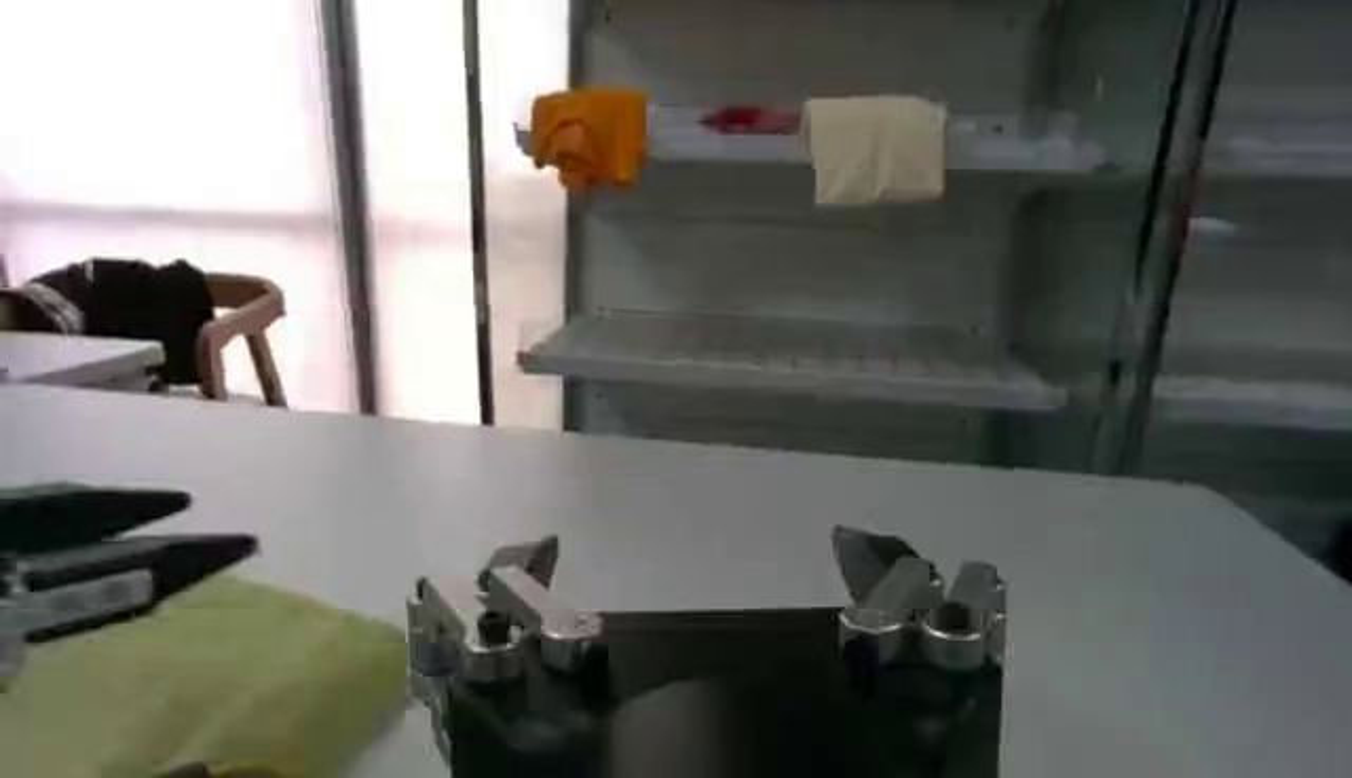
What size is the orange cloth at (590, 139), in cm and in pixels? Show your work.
Physical span ≈ 18.2 cm
Edges: (533, 139), (645, 139)
Span in pixels = 645 - 533 = 112 px
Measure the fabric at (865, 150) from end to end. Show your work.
Physical span ≈ 19.3 cm
Edges: (813, 152), (946, 147)
Span in pixels = sqrt((946 - 813)^2 + (152 - 147)^2) = 133 px
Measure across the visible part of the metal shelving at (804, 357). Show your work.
Physical span ≈ 86.7 cm
Edges: (545, 338), (1036, 374)
Span in pixels = sqrt((1036 - 545)^2 + (374 - 338)^2) = 492 px
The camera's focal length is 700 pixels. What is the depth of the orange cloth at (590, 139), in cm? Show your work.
Depth = focal length * physical span / span in pixels = 700 * 18.2 / 112 = 113.8 cm
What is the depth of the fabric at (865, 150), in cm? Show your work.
Depth = focal length * physical span / span in pixels = 700 * 19.3 / 133 = 101.6 cm
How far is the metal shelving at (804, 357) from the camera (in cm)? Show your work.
Depth = focal length * physical span / span in pixels = 700 * 86.7 / 492 = 123.4 cm
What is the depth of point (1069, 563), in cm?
44.9
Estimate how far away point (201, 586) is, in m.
0.39
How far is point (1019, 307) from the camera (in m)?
1.38
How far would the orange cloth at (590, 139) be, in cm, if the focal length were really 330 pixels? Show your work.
Depth = focal length * physical span / span in pixels = 330 * 18.2 / 112 = 53.6 cm
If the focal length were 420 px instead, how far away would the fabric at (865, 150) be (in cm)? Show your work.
Depth = focal length * physical span / span in pixels = 420 * 19.3 / 133 = 60.9 cm
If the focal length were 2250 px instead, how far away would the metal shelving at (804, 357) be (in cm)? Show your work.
Depth = focal length * physical span / span in pixels = 2250 * 86.7 / 492 = 396.5 cm
